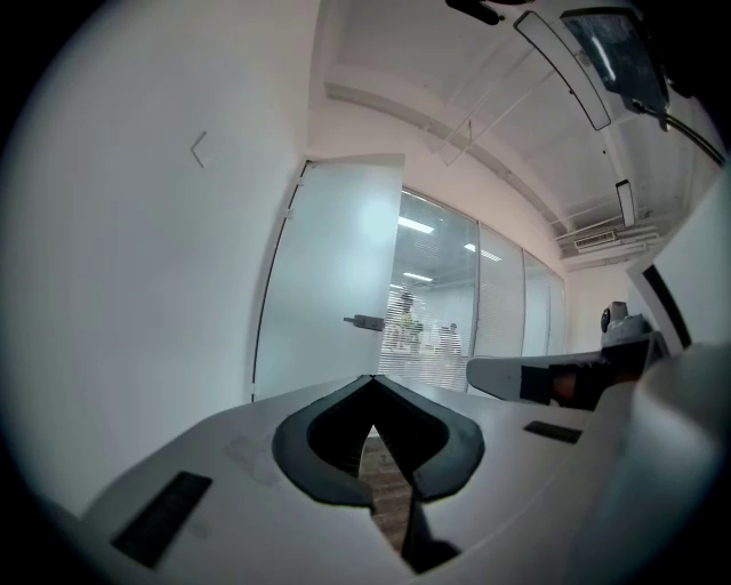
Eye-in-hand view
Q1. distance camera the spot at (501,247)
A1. 1892 mm

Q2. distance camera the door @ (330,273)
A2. 1079 mm

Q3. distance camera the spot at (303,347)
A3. 1046 mm

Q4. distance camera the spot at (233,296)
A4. 791 mm

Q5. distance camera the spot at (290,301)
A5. 1107 mm

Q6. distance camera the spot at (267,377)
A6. 1058 mm

